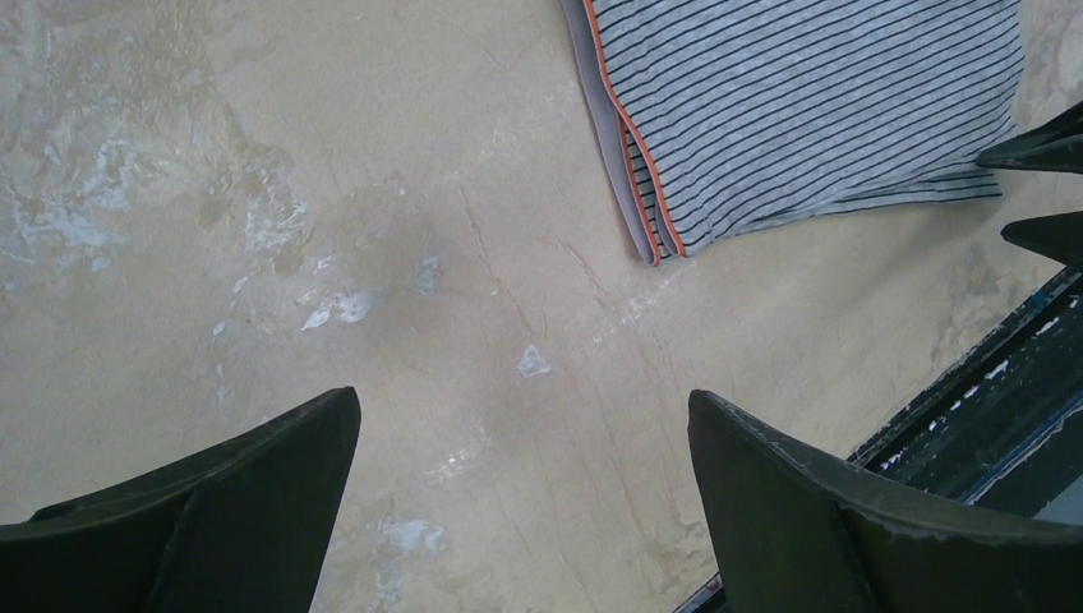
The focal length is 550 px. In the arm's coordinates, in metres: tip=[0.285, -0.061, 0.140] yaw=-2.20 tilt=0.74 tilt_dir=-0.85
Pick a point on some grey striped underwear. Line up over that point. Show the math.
Grey striped underwear: pixel (787, 111)
Spot straight below the gripper: (482, 325)
Error right in the picture ~ 0.163 m
Error up in the picture ~ 0.111 m
Picture right, in the arm's axes = (cos(yaw), sin(yaw)) = (cos(-2.20), sin(-2.20)) = (-0.589, -0.808)
Picture up, in the arm's axes = (-sin(yaw), cos(yaw)) = (0.808, -0.589)
Move = error right * picture right + error up * picture up = 0.163 * (-0.589, -0.808) + 0.111 * (0.808, -0.589) = (-0.006, -0.197) m
New position = tip + move = (0.285, -0.061) + (-0.006, -0.197) = (0.279, -0.258) m
Distance to move = sqrt((-0.006)**2 + (-0.197)**2) = 0.197 m
Lined up already (within 0.02 m)? 0.197 >= 0.02, so no
